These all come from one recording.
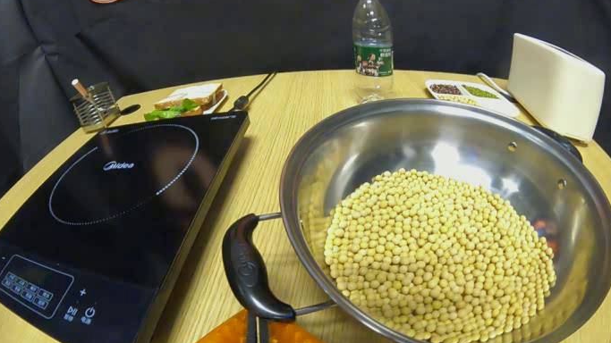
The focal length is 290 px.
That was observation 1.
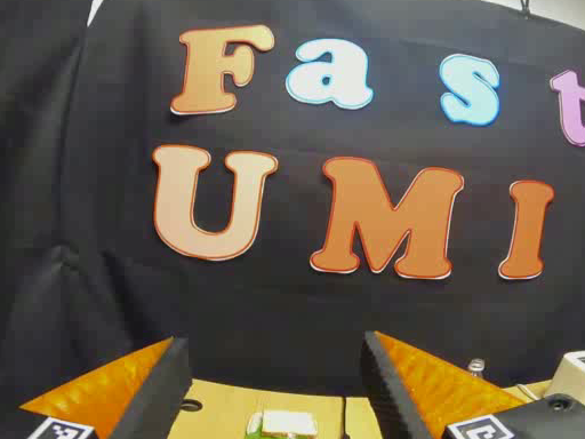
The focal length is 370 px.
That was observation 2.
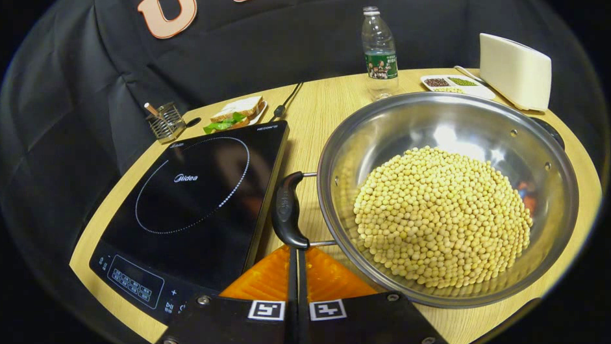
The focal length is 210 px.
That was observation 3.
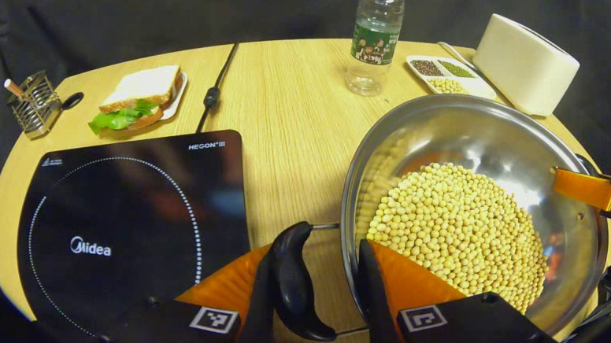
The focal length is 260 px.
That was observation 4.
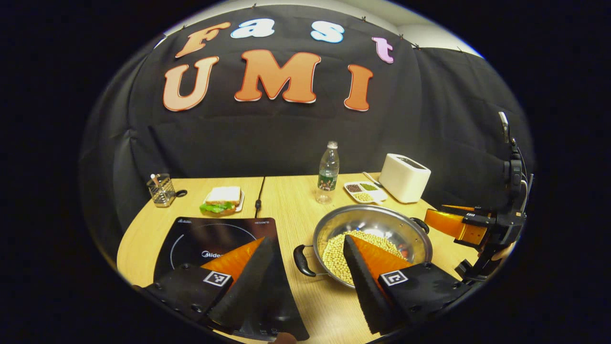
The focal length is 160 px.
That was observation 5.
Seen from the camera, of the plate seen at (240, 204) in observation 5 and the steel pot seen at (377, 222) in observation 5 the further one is the plate.
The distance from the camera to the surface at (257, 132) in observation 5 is 63.2cm.
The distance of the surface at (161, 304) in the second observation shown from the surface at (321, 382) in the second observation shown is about 47.5cm.
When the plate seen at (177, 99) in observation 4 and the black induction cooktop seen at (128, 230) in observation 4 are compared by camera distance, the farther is the plate.
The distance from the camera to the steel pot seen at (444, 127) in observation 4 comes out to 20.2cm.
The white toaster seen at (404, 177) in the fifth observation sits 51.1cm from the camera.
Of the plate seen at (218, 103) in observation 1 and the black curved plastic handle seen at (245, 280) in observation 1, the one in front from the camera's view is the black curved plastic handle.
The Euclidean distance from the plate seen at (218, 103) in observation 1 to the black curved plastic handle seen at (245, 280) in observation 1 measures 43.9cm.
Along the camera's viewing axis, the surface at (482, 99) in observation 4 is 18.7cm out.
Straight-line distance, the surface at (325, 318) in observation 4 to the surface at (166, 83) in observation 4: 35.8cm.
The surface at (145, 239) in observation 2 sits 90.9cm from the camera.
